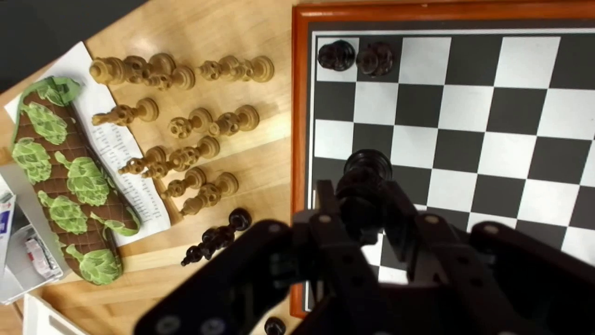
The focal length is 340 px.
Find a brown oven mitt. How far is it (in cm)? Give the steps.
Location: (67, 181)
Edges: (30, 85), (116, 279)
Span in the image = sqrt((116 - 30)^2 + (279 - 85)^2) = 212 px
Real span ≈ 30.7 cm
Distance = focal length * real span / span in the image = 340 * 30.7 / 212 = 49.2 cm
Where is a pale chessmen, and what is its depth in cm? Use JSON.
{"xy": [183, 157], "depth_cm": 38.1}
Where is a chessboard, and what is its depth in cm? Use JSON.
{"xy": [469, 186], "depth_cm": 32.9}
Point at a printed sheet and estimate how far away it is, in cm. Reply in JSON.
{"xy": [118, 144], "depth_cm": 47.7}
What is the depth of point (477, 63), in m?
0.296
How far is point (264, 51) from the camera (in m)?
0.373
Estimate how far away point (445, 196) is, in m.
0.339
